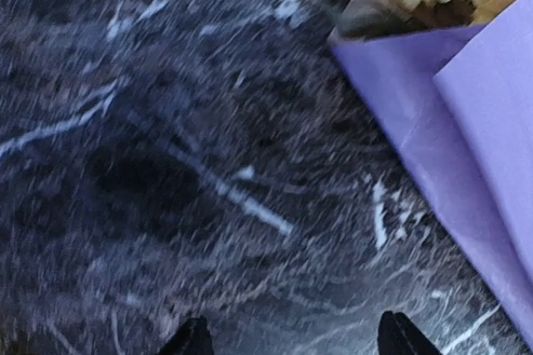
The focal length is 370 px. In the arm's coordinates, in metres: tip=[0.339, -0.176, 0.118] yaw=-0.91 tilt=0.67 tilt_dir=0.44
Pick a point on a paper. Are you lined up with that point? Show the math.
Paper: at (511, 117)
Going straight down, the gripper lands at: (263, 279)
Offset right in the image ≈ 0.115 m
Offset up in the image ≈ 0.076 m
Image right, in the arm's axes = (cos(yaw), sin(yaw)) = (cos(-0.91), sin(-0.91)) = (0.614, -0.790)
Image up, in the arm's axes = (-sin(yaw), cos(yaw)) = (0.790, 0.614)
Move = offset right × image right + offset up × image up = 0.115 × (0.614, -0.790) + 0.076 × (0.790, 0.614) = (0.131, -0.044) m
Goal = tip + move = (0.339, -0.176) + (0.131, -0.044) = (0.470, -0.220) m
Length of the move = √(0.131² + (-0.044)²) = 0.138 m
Lined up (within 0.02 m)? 0.138 ≥ 0.02, so no
